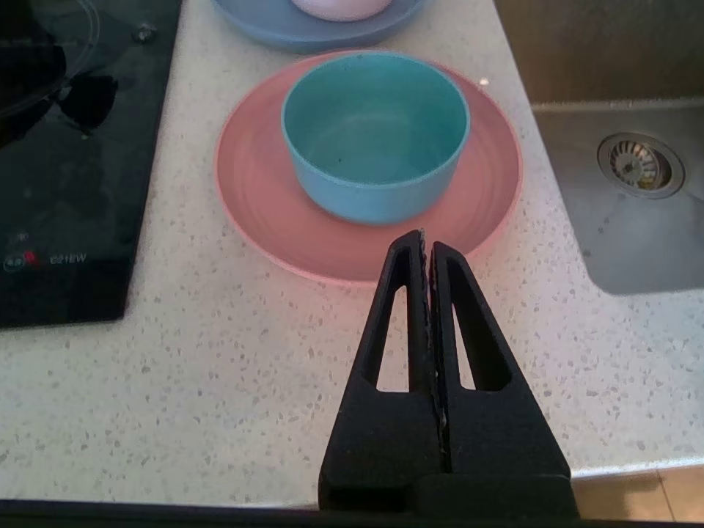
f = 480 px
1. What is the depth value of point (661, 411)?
Maybe 24.4 cm.
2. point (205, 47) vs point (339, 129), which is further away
Point (205, 47) is deeper.
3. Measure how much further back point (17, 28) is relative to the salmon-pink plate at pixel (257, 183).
10.3 cm, approximately.
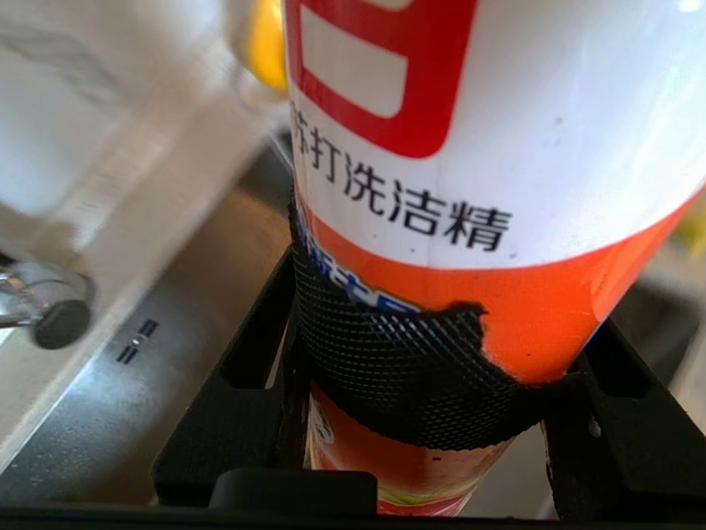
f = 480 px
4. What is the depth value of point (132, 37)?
Maybe 44.5 cm.
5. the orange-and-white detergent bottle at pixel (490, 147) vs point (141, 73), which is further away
Point (141, 73) is deeper.
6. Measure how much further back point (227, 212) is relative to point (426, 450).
39.3 cm, approximately.
